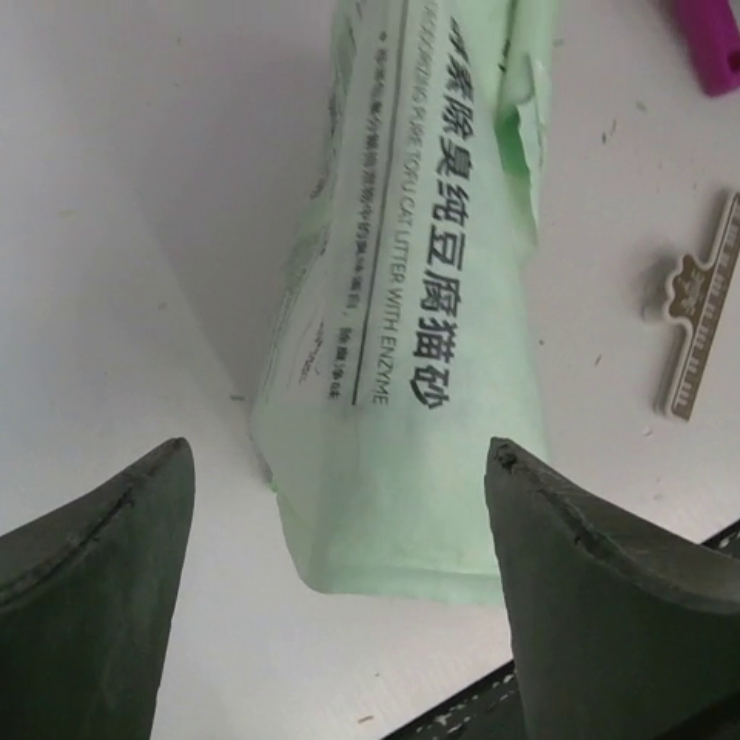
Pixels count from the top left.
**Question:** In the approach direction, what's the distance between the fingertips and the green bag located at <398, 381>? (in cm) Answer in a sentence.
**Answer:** The approach depth from the fingertips to the green bag located at <398, 381> is about 3.7 centimetres.

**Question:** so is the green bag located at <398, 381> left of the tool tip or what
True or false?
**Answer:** false

